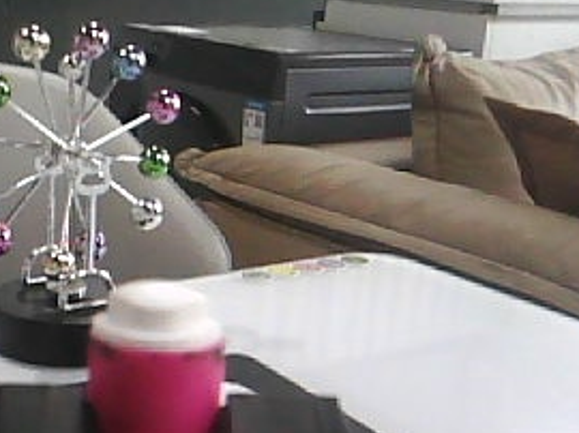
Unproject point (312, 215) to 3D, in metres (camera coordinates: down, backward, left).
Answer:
(-0.002, -1.553, -0.032)

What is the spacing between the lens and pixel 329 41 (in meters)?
2.13

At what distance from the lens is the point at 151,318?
0.349ft

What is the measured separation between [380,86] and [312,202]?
0.53 meters

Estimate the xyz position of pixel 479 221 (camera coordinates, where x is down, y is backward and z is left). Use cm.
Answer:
(0.7, -142.9, -24.7)

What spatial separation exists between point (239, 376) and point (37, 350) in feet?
0.42

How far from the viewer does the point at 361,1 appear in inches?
96.26

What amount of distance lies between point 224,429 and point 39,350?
573mm

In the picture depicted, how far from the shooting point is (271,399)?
111mm

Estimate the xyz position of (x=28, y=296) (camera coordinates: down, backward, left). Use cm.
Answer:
(5.4, -68.6, 17.3)

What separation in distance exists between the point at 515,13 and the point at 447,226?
0.95 m

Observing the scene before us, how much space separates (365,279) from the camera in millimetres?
892

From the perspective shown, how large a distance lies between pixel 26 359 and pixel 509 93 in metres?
1.29

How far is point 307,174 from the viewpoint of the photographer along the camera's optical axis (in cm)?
160.3

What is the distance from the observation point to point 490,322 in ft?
2.67

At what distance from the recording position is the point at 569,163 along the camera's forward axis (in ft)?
4.78

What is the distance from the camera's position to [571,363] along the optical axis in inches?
29.60

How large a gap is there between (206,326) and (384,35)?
2339 millimetres
